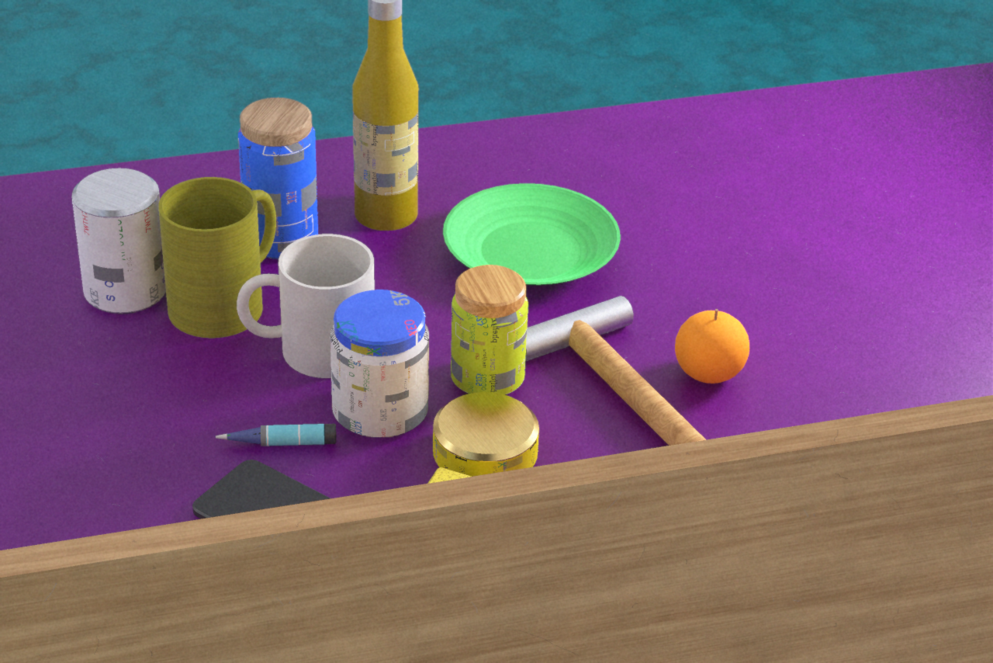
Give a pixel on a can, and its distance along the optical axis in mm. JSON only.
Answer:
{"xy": [485, 435], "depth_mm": 1559}

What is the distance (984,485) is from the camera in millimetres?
1151

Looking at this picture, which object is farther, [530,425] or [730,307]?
[730,307]

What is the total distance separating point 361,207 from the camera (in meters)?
1.840

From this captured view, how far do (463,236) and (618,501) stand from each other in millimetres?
766

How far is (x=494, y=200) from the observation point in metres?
1.857

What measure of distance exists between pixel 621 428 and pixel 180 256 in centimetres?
40.0

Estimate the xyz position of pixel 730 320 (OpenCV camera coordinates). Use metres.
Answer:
(0.198, -0.009, 1.654)

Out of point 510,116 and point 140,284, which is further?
point 510,116

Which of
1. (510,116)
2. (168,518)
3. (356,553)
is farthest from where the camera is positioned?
(510,116)

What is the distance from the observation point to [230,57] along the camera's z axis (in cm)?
396.6

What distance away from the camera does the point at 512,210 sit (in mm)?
1859

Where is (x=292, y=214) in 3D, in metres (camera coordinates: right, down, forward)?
(-0.185, -0.105, 1.769)

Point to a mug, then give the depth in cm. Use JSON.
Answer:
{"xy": [308, 302], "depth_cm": 162.0}

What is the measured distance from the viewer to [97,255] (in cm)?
168.9

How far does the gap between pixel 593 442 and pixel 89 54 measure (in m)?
2.599

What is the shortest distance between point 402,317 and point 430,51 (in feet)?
8.213

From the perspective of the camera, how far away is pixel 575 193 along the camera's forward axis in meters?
1.859

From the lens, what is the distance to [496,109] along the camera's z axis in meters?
3.838
